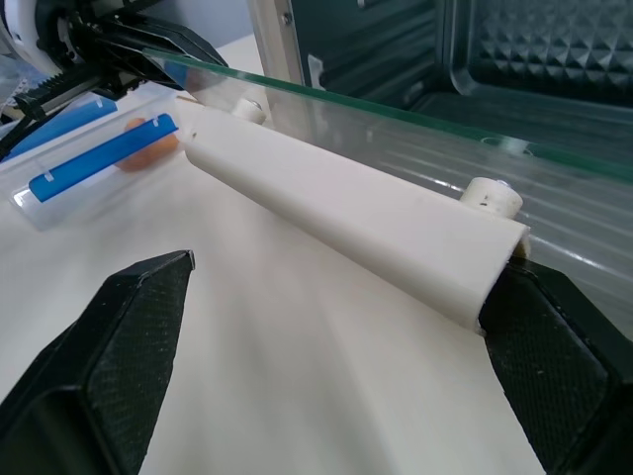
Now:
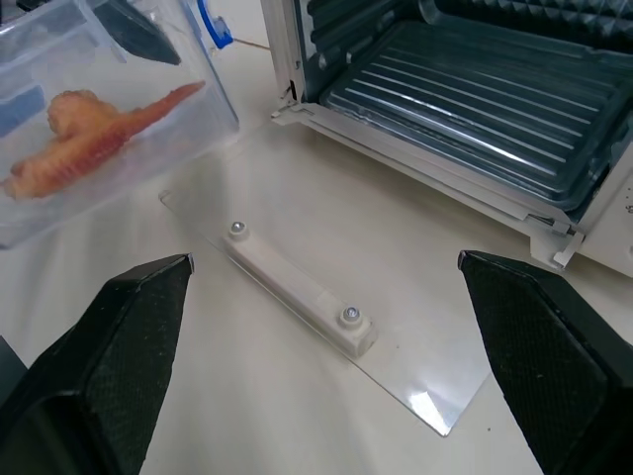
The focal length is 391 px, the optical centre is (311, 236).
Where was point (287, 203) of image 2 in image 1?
[292, 306]
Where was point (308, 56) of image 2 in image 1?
[319, 135]
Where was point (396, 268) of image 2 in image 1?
[432, 410]
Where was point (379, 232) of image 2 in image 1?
[408, 352]
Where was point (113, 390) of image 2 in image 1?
on the gripper
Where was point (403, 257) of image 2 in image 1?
[441, 393]
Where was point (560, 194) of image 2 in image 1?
out of view
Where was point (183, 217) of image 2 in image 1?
hidden
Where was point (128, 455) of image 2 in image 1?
on the gripper
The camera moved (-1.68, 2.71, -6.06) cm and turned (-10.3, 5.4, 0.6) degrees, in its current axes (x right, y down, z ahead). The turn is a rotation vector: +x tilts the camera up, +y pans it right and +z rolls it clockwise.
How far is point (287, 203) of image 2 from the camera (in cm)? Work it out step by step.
Same point in image 1: (292, 306)
Lens distortion: small
Corrected for the turn = (292, 306) rotated by (10.3, -5.4, -0.6) degrees = (256, 236)
Parallax in y = 236 - 203 = 33 px
Pixels from centre = 236 - 236 = 0 px
Depth = (focal length · move down - pixels from centre · move ahead) / parallax = (391 · 2.71 - 0 · (-6.06)) / 33 = (1059.61 - 0) / 33 = 1059.61 / 33 = 32.1 cm
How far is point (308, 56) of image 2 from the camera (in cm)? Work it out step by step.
Same point in image 1: (319, 135)
Lens distortion: small
Corrected for the turn = (319, 135) rotated by (10.3, -5.4, -0.6) degrees = (280, 55)
Parallax in x = 280 - 308 = -28 px
Pixels from centre = 280 - 311 = -31 px
Depth = (focal length · move right - pixels from centre · move ahead) / parallax = (391 · (-1.68) - (-31) · (-6.06)) / (-28) = (-656.88 - 187.86) / (-28) = -844.74 / (-28) = 30.2 cm
